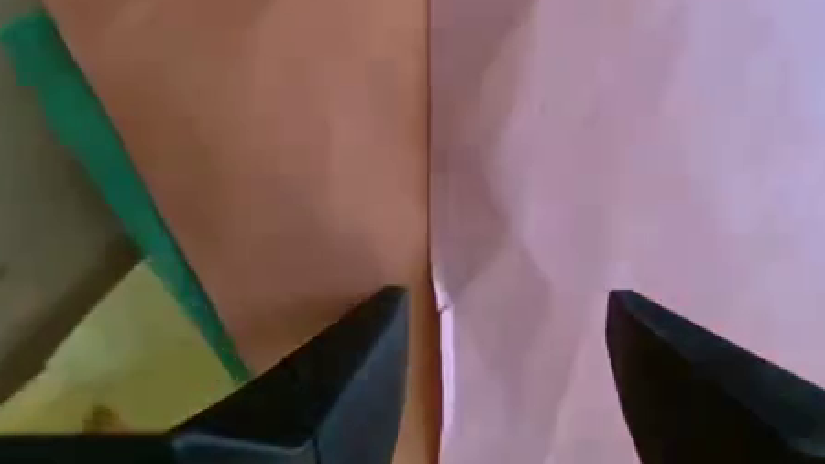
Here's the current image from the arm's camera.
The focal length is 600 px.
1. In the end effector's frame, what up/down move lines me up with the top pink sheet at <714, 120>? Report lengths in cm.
up by 2.5 cm
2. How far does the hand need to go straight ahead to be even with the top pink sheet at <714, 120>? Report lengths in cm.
5.3 cm
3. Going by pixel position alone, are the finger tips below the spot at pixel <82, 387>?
no
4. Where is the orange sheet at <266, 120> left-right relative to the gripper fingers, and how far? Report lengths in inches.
left by 1.7 in
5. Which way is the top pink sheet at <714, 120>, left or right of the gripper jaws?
right
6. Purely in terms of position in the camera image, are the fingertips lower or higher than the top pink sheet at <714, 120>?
lower
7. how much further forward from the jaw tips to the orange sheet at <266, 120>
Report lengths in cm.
0.6 cm
